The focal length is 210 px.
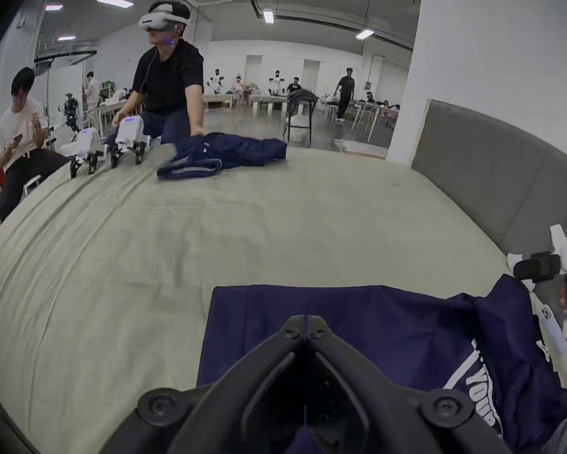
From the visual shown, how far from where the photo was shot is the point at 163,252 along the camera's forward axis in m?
0.33

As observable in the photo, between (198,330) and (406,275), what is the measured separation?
346 millimetres

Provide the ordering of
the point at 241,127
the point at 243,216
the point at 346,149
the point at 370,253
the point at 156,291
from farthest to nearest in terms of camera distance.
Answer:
the point at 241,127 > the point at 346,149 > the point at 243,216 > the point at 370,253 > the point at 156,291

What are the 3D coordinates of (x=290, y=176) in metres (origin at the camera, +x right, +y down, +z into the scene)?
(0.019, -0.150, 0.616)

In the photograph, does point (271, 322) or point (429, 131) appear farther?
point (429, 131)

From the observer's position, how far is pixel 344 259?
0.35 meters

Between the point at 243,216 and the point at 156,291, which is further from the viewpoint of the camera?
the point at 243,216

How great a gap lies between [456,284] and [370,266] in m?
0.20

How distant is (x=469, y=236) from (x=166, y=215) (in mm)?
808

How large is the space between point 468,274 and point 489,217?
34.0 centimetres

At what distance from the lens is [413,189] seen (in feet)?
2.19

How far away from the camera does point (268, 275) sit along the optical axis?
1.019 feet

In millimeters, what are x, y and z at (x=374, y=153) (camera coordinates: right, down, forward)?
(1388, -1149, 2897)

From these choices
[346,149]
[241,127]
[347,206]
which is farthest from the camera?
[241,127]

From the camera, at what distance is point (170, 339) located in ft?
0.70

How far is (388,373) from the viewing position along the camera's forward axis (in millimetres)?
187

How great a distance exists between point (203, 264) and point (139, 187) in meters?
0.39

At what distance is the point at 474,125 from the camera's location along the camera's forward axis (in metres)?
0.49

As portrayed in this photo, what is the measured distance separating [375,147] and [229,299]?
12.474 feet

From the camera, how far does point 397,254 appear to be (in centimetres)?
36.9

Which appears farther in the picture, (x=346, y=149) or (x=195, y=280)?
(x=346, y=149)

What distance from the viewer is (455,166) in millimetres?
620

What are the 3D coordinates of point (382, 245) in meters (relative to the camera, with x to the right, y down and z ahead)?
(0.200, 0.037, 0.390)
